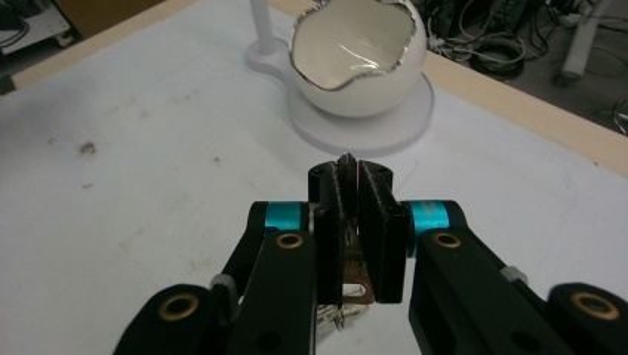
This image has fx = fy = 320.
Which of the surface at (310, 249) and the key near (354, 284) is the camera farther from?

the key near (354, 284)

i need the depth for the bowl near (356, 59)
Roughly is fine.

roughly 37 cm

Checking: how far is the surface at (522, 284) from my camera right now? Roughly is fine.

roughly 6 cm

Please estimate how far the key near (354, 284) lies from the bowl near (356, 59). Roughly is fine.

roughly 32 cm

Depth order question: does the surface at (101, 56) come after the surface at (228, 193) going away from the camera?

yes

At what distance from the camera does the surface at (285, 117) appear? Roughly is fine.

roughly 37 cm

